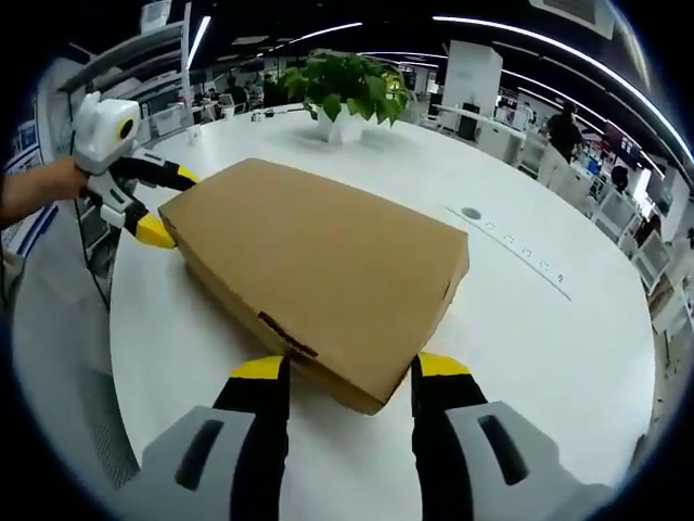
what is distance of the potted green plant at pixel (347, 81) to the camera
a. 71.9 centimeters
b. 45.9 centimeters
b. 45.9 centimeters
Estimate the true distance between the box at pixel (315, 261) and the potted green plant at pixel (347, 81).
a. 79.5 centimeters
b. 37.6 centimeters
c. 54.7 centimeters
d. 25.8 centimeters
c. 54.7 centimeters
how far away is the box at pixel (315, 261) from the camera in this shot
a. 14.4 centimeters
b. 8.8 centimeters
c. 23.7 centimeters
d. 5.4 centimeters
a. 14.4 centimeters
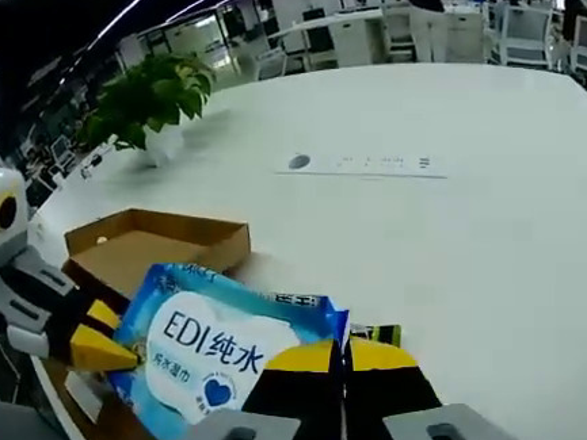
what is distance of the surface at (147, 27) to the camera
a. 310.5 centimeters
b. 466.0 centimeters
b. 466.0 centimeters
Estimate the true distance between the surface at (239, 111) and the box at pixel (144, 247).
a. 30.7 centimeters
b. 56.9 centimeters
b. 56.9 centimeters
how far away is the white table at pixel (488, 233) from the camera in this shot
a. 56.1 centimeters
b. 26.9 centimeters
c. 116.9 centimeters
b. 26.9 centimeters
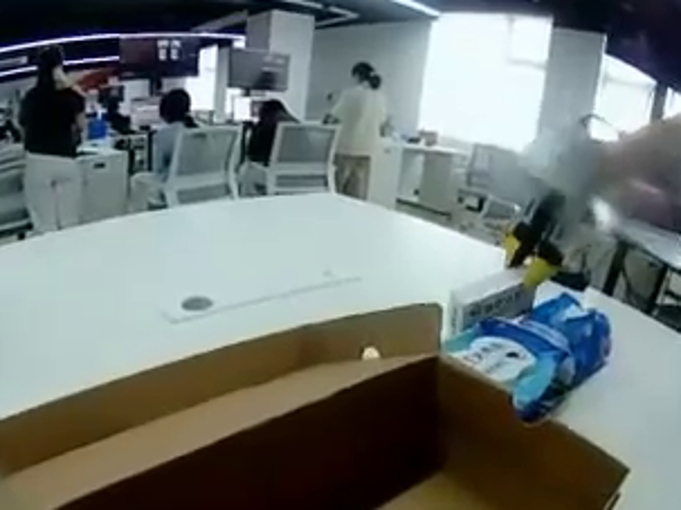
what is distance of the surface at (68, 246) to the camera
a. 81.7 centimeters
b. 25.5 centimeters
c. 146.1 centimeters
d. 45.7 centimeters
a. 81.7 centimeters
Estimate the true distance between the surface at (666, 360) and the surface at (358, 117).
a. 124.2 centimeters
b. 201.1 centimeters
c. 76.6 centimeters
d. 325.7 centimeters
d. 325.7 centimeters
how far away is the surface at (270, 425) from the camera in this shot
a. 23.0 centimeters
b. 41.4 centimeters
a. 23.0 centimeters
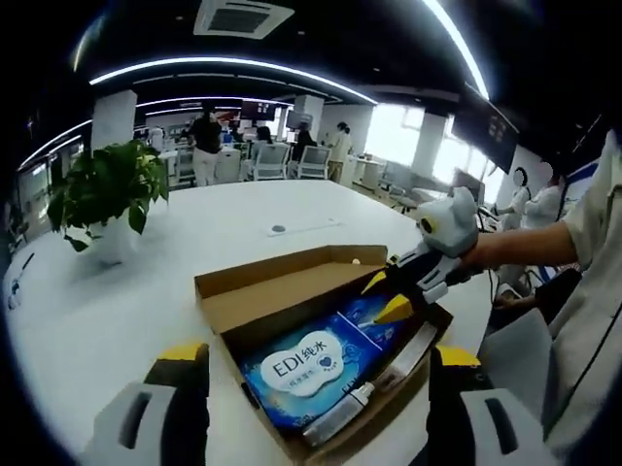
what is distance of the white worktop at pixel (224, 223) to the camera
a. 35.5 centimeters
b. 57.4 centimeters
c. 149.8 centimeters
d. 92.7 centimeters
b. 57.4 centimeters
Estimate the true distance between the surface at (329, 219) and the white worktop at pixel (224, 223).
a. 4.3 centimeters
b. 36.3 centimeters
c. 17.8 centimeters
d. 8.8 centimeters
b. 36.3 centimeters
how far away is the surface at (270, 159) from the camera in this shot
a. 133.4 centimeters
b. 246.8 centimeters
b. 246.8 centimeters
